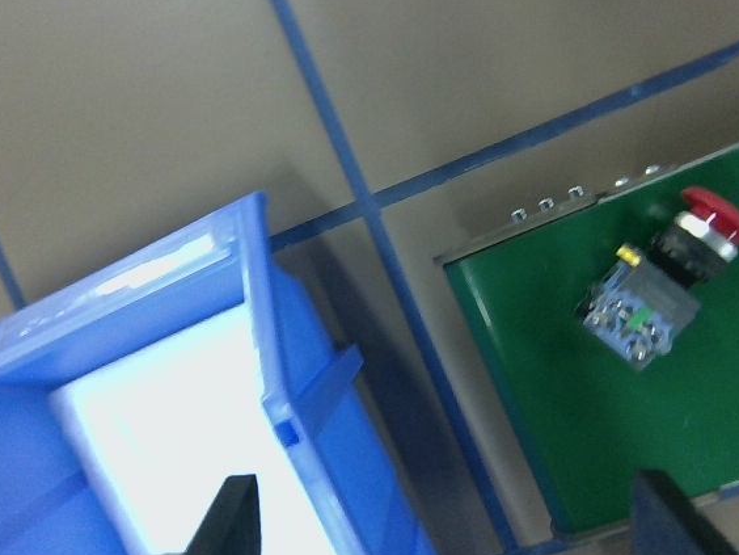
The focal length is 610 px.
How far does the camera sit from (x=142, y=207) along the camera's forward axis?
390 millimetres

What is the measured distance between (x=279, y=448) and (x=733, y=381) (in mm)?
253

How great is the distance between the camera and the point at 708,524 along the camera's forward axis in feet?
0.368

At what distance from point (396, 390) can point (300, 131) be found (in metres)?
0.168

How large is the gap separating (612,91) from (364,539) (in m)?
0.267

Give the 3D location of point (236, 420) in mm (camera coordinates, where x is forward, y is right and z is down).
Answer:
(378, -81, 87)

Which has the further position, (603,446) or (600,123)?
(600,123)

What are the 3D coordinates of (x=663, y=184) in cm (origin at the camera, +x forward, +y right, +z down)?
(27.8, 13.7, -4.3)

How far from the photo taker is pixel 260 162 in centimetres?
37.4

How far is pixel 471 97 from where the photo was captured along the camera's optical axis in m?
0.349

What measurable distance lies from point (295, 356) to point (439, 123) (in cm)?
15.7

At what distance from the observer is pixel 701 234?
0.272m

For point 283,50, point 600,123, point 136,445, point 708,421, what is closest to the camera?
point 708,421

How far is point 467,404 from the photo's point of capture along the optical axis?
0.374 m

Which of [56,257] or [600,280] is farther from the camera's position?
[56,257]

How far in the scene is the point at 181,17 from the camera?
0.369 metres

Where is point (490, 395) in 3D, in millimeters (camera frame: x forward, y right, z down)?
(370, 74, 72)

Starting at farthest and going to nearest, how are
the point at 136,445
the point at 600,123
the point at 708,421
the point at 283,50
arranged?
1. the point at 136,445
2. the point at 283,50
3. the point at 600,123
4. the point at 708,421

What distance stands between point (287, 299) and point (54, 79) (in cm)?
20.8

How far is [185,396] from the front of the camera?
15.05 inches

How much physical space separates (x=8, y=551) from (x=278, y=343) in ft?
0.635

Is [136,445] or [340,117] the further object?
[136,445]

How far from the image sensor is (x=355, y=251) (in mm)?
372
